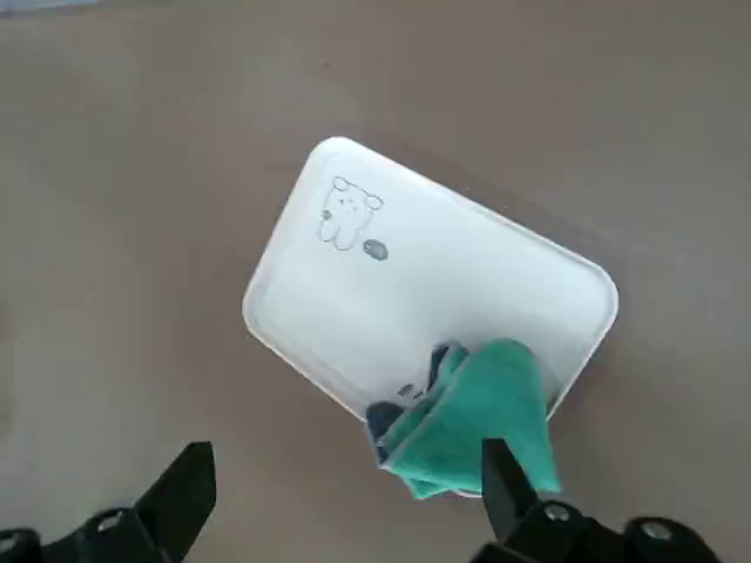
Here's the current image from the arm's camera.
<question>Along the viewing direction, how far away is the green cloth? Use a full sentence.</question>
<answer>In camera coordinates, the green cloth has a depth of 0.345 meters.</answer>
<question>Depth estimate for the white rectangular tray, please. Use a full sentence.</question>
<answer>The white rectangular tray is at a depth of 0.429 meters.</answer>
